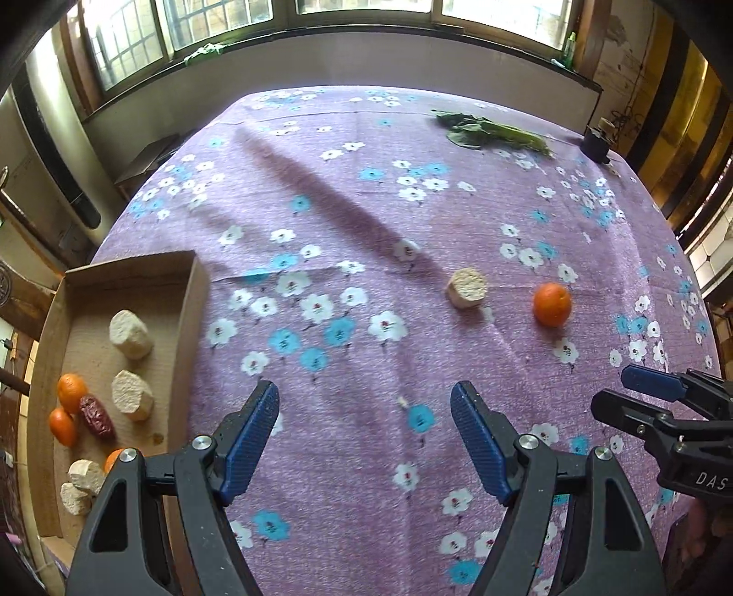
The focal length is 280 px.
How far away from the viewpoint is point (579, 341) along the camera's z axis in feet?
0.619

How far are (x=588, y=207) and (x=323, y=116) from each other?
0.420m

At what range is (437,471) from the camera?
0.151m

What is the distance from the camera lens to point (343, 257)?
22.7 centimetres

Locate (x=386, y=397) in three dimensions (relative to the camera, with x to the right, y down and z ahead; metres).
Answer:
(0.013, 0.056, 0.173)

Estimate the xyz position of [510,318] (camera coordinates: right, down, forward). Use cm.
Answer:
(11.3, 0.8, 20.0)

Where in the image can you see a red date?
(96, 417)

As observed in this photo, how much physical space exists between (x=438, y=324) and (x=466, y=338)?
23mm

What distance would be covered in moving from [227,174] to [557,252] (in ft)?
1.290

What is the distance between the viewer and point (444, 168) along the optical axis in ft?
0.962

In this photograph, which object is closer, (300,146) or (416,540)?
(416,540)

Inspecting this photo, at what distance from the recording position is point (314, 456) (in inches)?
6.15

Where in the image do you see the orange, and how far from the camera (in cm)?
(552, 304), 18.2 cm

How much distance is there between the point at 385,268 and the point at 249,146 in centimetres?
28.6

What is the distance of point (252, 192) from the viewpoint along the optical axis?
0.276m

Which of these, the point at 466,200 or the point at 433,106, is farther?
the point at 433,106

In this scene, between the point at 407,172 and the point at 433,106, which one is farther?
the point at 433,106

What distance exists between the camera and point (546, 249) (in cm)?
23.5

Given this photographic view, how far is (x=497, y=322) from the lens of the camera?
0.199m
